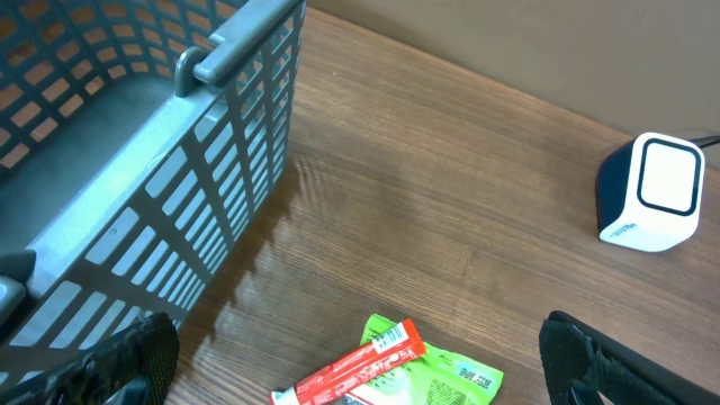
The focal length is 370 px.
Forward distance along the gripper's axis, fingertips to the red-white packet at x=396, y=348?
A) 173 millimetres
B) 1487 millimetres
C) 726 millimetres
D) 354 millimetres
A
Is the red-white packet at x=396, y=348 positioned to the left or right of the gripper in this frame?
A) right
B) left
A
